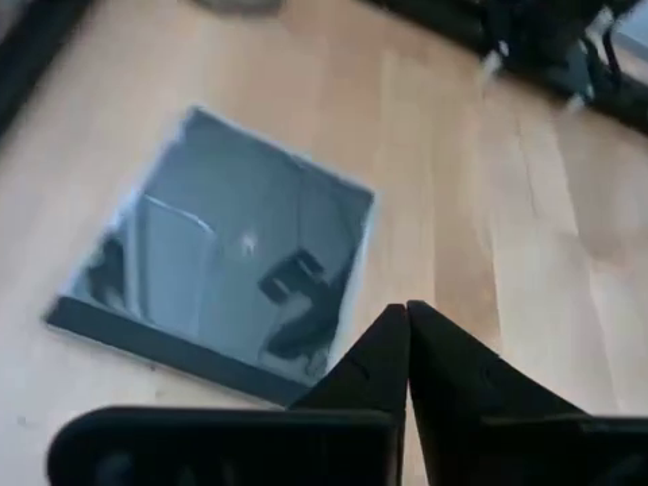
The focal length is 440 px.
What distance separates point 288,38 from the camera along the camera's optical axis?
344 millimetres

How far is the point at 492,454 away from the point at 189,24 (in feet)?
1.103

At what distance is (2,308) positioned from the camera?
0.189 meters

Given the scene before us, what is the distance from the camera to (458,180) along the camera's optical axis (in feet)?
1.085

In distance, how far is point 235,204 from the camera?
0.819 feet

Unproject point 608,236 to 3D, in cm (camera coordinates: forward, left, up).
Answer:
(36.4, -24.9, 0.5)

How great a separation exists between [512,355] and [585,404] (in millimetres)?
59

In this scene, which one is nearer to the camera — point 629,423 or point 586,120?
point 629,423

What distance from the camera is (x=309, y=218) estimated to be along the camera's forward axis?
0.262 metres

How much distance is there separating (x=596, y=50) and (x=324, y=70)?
1.088 ft

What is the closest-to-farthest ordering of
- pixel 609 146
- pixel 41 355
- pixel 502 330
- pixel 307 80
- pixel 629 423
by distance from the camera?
pixel 629 423 → pixel 41 355 → pixel 502 330 → pixel 307 80 → pixel 609 146

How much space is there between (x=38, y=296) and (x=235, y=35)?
0.735ft

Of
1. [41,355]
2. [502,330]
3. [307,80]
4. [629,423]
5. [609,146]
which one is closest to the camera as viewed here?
[629,423]

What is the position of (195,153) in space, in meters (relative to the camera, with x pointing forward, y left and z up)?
(0.259, 0.074, 0.052)

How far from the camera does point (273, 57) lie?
327 millimetres

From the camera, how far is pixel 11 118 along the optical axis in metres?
0.228

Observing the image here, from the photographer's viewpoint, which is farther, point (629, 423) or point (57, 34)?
point (57, 34)

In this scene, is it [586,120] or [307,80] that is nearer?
[307,80]

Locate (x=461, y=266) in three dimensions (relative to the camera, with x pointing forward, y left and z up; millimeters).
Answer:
(289, -93, -16)

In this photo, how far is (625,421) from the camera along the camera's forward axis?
0.032 m

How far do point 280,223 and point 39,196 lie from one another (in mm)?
117

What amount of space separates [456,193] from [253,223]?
16.1cm

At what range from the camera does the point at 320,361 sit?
0.220m
